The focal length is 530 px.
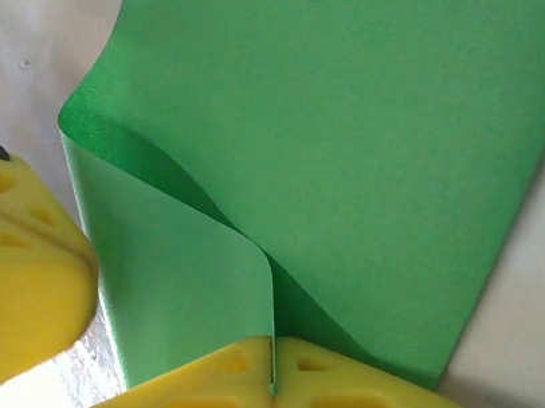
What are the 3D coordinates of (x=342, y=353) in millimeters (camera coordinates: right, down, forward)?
(12, 25, 89)

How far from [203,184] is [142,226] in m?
0.020

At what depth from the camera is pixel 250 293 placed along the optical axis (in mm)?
99

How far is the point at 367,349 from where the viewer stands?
0.282ft

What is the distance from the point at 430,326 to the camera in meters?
0.079

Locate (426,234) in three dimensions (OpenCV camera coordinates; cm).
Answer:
(2.2, 0.4, 7.7)

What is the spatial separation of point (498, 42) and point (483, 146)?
1.4 centimetres

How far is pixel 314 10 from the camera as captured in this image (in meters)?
0.086

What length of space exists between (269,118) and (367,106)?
0.020 meters

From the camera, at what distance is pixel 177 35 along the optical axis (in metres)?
0.110

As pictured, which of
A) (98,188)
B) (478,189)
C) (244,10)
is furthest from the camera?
(98,188)

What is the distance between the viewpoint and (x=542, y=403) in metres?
0.070

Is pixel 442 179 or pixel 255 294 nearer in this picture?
pixel 442 179

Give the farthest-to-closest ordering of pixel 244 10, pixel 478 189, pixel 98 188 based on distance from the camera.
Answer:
pixel 98 188, pixel 244 10, pixel 478 189

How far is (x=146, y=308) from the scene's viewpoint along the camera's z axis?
0.395 feet

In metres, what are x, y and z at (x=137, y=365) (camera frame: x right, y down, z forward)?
(-0.031, 0.038, 0.125)

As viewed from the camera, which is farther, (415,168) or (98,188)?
(98,188)

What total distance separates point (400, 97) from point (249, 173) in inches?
1.31

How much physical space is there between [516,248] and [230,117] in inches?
2.18

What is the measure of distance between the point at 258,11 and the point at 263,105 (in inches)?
0.68

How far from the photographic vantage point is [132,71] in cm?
12.1

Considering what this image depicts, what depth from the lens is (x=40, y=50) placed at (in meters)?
0.157

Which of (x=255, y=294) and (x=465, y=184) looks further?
(x=255, y=294)
